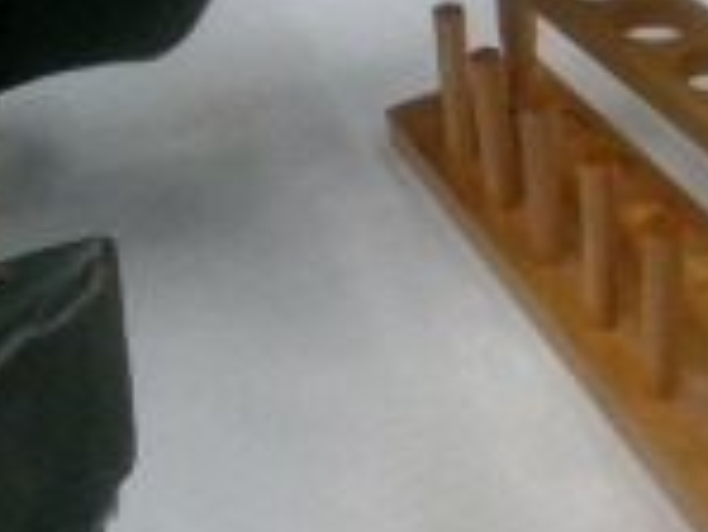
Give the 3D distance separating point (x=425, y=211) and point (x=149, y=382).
10.9 cm
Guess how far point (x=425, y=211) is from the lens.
36.6 cm
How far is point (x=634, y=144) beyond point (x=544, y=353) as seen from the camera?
7.4 cm
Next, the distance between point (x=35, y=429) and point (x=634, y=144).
33.5 cm
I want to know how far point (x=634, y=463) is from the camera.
27.3 cm
